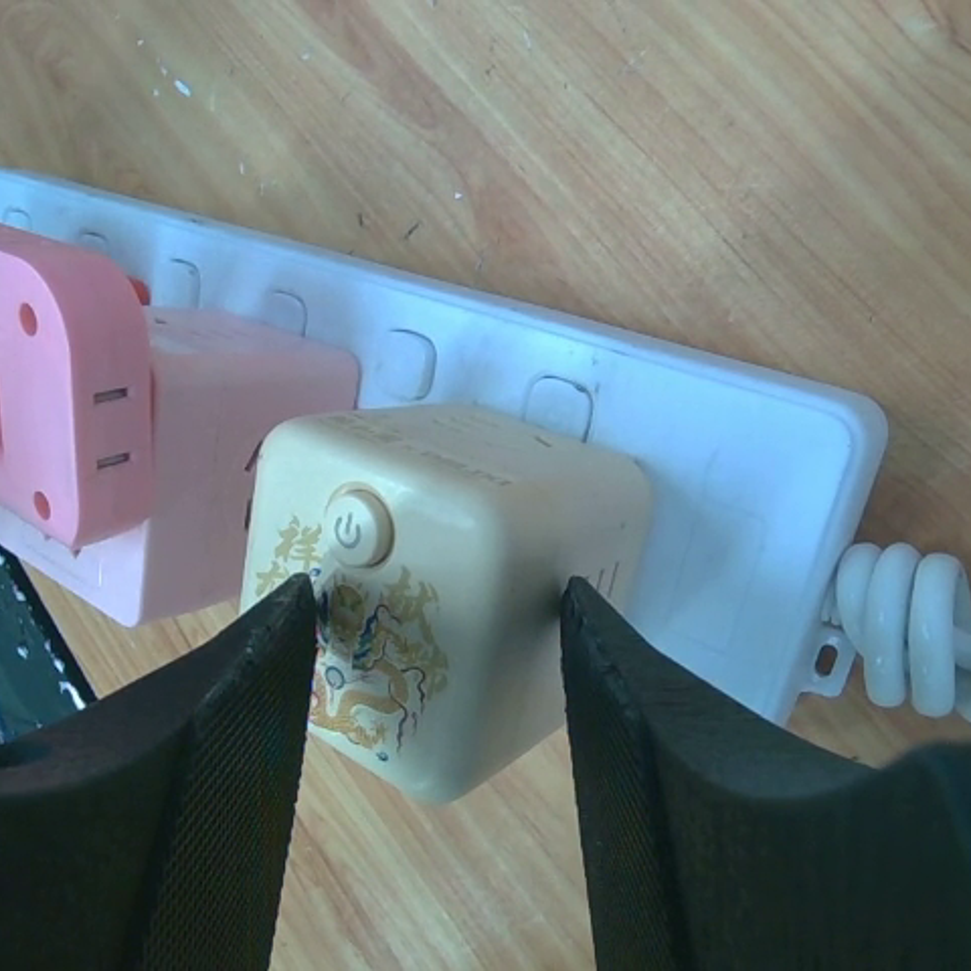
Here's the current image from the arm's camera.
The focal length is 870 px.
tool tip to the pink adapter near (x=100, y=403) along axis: 27 mm
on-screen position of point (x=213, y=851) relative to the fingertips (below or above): below
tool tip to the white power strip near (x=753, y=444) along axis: 27 mm
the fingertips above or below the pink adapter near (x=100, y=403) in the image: below
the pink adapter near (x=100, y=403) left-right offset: left by 60 mm
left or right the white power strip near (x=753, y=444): right
